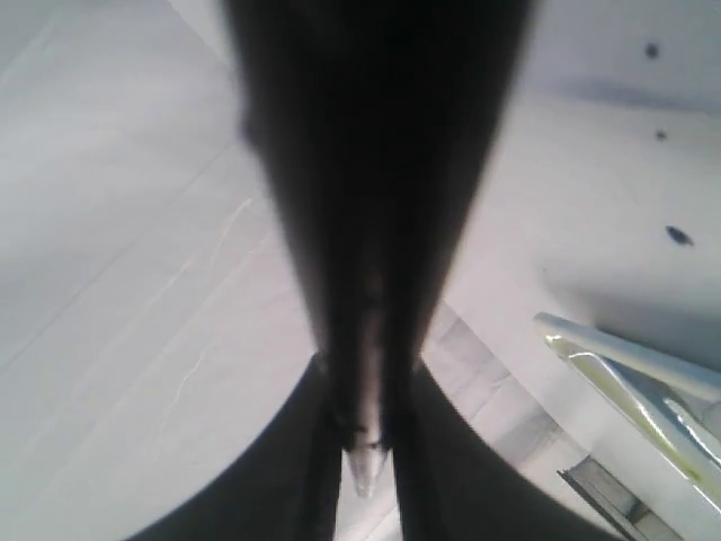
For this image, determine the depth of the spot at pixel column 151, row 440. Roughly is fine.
61 cm
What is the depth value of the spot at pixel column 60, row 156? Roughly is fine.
44 cm
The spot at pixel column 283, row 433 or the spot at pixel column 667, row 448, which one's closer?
the spot at pixel column 283, row 433
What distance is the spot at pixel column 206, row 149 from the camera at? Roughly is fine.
50 cm
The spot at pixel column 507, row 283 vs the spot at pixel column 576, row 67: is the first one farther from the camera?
yes
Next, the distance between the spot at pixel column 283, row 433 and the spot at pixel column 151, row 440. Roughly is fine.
60 cm
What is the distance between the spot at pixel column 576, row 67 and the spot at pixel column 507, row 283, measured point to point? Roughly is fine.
18 cm
